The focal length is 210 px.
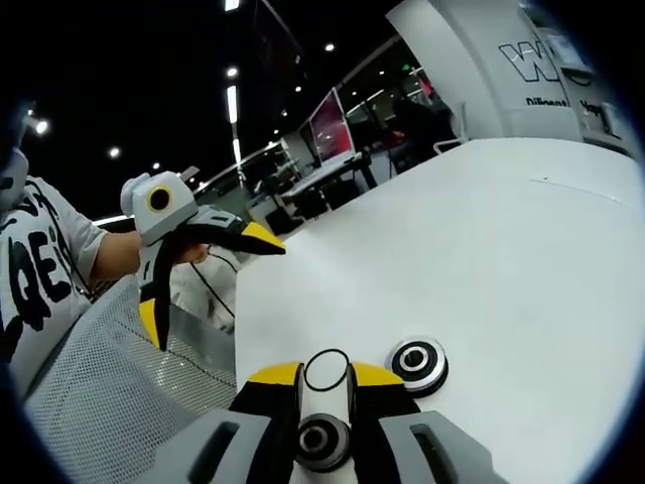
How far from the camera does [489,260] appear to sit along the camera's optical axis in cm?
17.4

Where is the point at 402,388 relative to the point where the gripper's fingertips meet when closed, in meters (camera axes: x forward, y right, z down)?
(-0.051, 0.029, -0.004)

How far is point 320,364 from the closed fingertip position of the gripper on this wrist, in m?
0.061

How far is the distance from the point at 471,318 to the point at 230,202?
451.5cm

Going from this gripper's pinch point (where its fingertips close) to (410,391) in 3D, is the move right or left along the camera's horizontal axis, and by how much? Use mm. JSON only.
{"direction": "right", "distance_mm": 48}

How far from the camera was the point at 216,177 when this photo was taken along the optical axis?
387.5 centimetres

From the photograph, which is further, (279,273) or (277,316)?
(279,273)

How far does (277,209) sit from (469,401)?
3.120 meters

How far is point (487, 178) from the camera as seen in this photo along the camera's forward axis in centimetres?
32.8

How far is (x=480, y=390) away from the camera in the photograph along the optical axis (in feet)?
0.289

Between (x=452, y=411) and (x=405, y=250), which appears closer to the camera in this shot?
(x=452, y=411)

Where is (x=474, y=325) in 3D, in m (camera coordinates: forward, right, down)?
(0.131, 0.116, 0.054)

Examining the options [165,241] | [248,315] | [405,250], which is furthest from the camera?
[248,315]

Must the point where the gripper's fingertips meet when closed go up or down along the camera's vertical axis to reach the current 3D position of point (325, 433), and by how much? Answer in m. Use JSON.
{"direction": "down", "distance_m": 0.048}

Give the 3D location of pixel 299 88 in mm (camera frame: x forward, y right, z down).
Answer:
(2792, -448, -2863)

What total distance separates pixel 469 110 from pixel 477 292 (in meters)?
2.044

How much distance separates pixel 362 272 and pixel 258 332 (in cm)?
15.7

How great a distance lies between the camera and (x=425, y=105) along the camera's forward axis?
1.519 meters

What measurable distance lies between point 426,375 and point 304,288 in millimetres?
219

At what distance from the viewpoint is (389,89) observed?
8.617ft

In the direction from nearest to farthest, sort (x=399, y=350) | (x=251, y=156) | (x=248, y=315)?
(x=399, y=350) → (x=248, y=315) → (x=251, y=156)

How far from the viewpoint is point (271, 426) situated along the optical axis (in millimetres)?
54

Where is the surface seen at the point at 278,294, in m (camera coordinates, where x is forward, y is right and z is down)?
(0.321, -0.073, 0.060)

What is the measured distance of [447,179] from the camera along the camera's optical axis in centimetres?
41.4

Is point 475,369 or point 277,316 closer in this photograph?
point 475,369

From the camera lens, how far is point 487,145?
55.0 cm

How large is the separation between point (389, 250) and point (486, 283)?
0.148 meters
